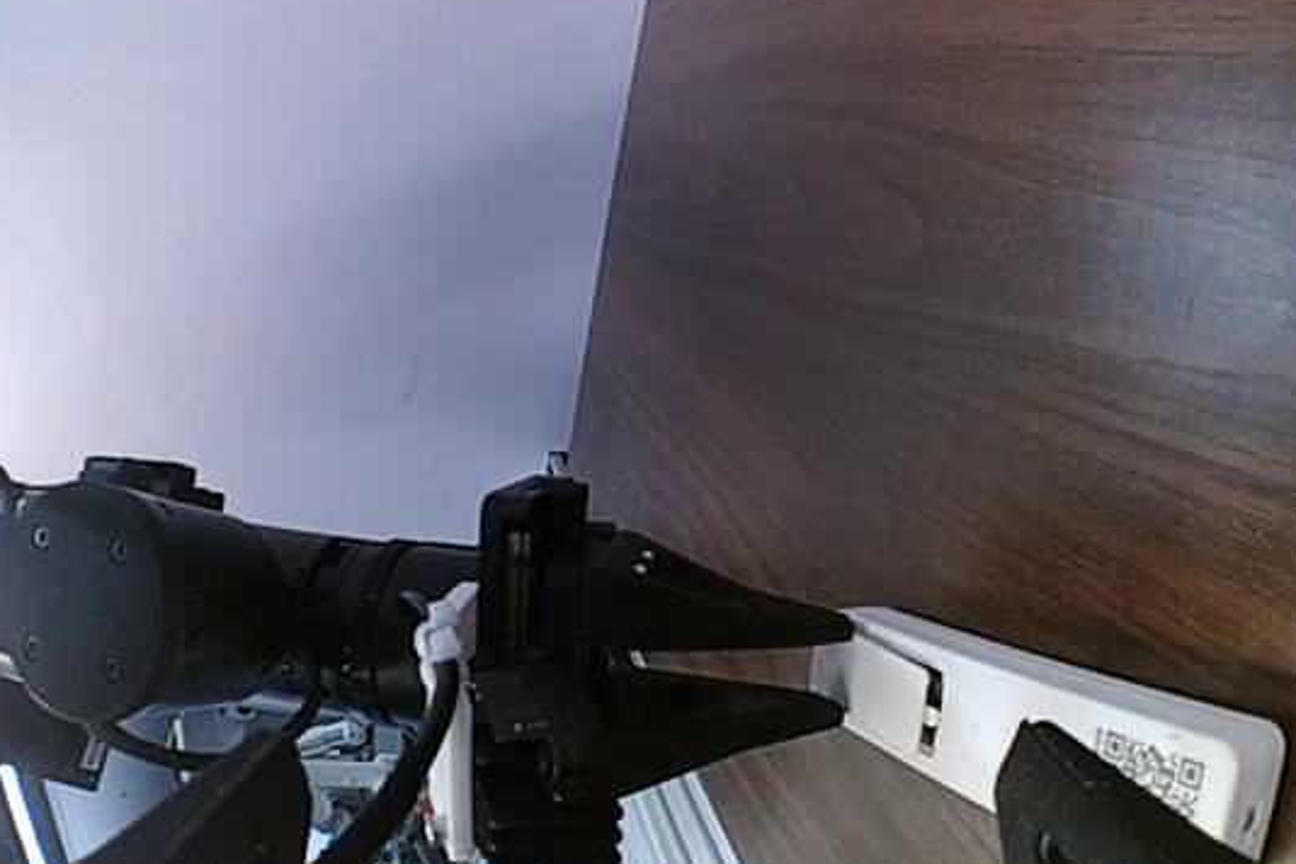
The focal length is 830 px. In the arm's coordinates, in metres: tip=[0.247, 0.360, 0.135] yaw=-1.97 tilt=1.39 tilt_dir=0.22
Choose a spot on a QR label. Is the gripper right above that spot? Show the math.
QR label: at (1173, 777)
Going straight down, the gripper lands at: (1181, 720)
Gap right in the picture ≈ -0.003 m
Gap up in the picture ≈ -0.010 m
Picture right, in the arm's axes = (cos(yaw), sin(yaw)) = (cos(-1.97), sin(-1.97)) = (-0.389, -0.921)
Picture up, in the arm's axes = (-sin(yaw), cos(yaw)) = (0.921, -0.389)
Move = gap right * picture right + gap up * picture up = -0.003 * (-0.389, -0.921) + (-0.010) * (0.921, -0.389) = (-0.008, 0.007) m
New position = tip + move = (0.247, 0.360) + (-0.008, 0.007) = (0.239, 0.367) m
Distance to move = sqrt((-0.008)^2 + 0.007^2) = 0.011 m
Lined up (within 0.02 m)? 0.011 < 0.02, so yes
